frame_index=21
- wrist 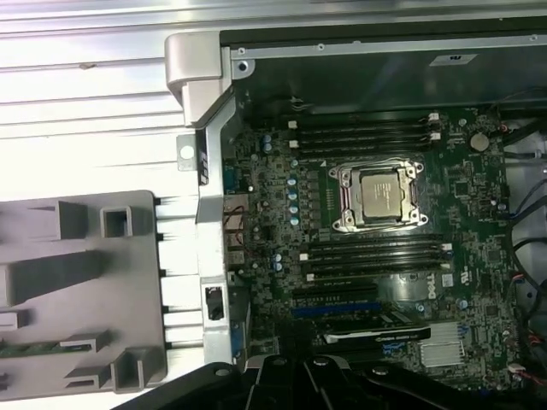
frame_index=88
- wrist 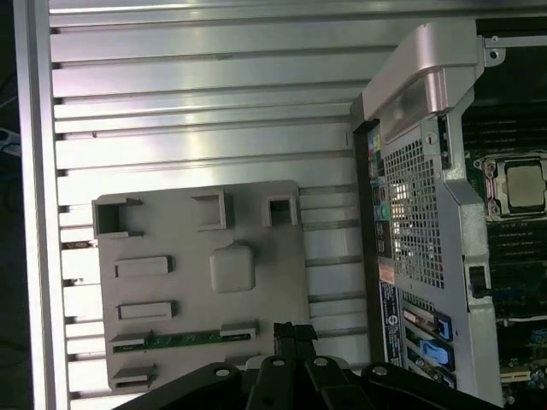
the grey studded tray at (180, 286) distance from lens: 35.9 cm
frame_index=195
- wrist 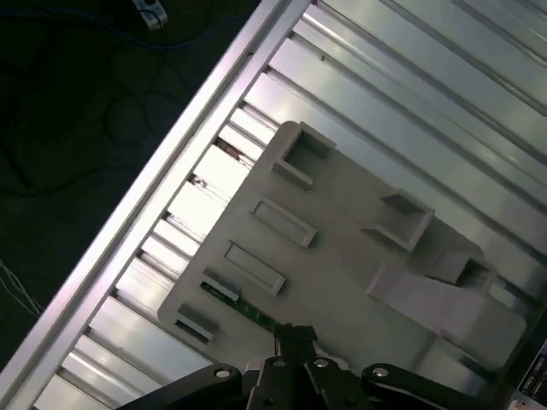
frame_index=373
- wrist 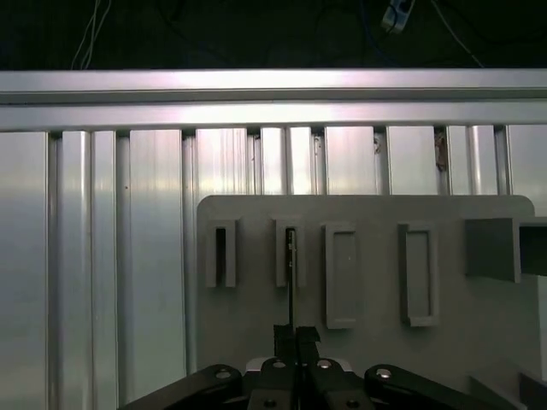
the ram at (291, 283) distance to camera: 17.9 cm
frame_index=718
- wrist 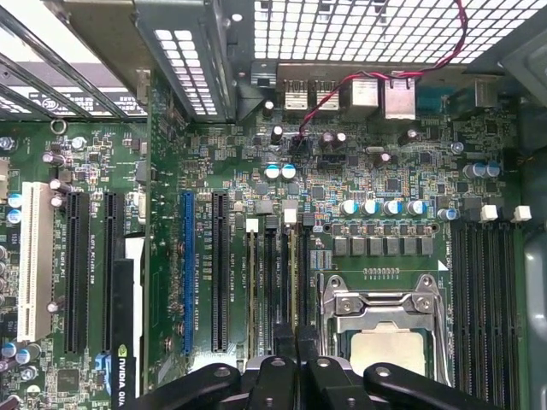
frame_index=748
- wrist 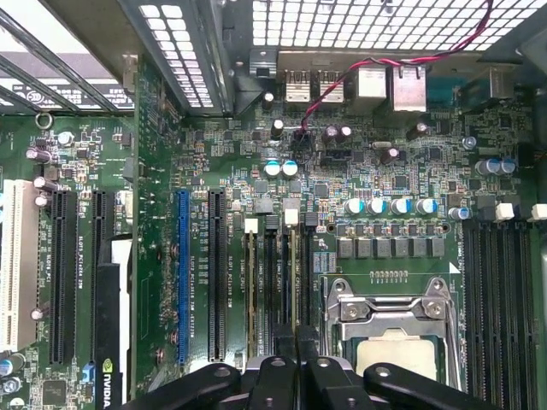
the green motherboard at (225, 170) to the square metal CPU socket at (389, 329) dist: 12.5 cm
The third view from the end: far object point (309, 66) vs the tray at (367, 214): Point (309, 66)
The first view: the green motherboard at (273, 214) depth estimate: 35.6 cm
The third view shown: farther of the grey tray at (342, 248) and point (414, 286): The grey tray at (342, 248)
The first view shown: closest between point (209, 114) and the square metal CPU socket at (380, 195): Point (209, 114)
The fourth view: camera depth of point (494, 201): 20.8 cm
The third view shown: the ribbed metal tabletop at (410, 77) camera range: 31.2 cm
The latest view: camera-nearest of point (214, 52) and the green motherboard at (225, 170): Point (214, 52)
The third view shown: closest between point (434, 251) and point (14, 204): Point (434, 251)
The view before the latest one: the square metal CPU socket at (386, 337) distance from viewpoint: 19.4 cm
